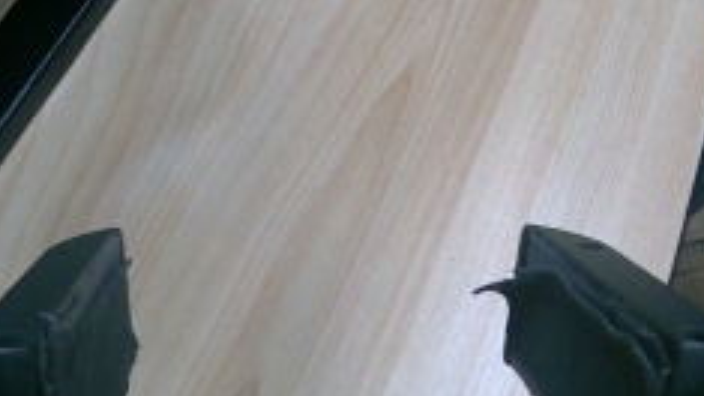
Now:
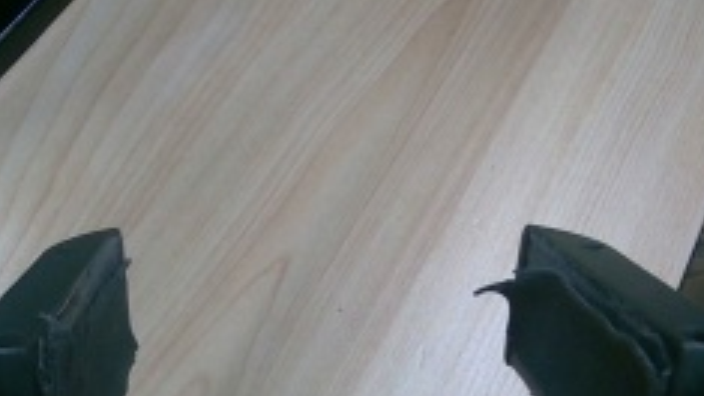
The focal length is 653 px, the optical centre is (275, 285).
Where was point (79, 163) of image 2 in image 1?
hidden
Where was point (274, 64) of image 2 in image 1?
[222, 180]
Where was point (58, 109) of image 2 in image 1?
[14, 257]
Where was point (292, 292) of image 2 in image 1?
out of view
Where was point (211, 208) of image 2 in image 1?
[175, 340]
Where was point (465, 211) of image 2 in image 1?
[427, 309]
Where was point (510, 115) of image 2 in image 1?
[462, 201]
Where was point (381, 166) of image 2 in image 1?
[339, 273]
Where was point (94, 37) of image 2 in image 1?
[42, 176]
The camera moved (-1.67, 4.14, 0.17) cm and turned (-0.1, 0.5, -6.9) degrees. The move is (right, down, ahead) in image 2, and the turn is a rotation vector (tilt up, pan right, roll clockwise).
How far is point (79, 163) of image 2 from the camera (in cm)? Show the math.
Same point in image 1: hidden, so can't triangulate
Estimated depth ~ 22.9 cm
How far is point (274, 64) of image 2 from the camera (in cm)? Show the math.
Same point in image 1: (222, 180)
Lens distortion: small
Without the rotation = (222, 180) rotated by (0.1, -0.5, 6.9) degrees = (229, 173)
Disparity in y = 173 - 64 = 109 px
Pixels from centre = 173 - 285 = -112 px
Depth = (focal length * move down - pixels from centre * move ahead) / disparity = (653 * 4.14 - (-112) * 0.17) / 109 = (2703.42 - (-19.04)) / 109 = 2722.46 / 109 = 25.0 cm
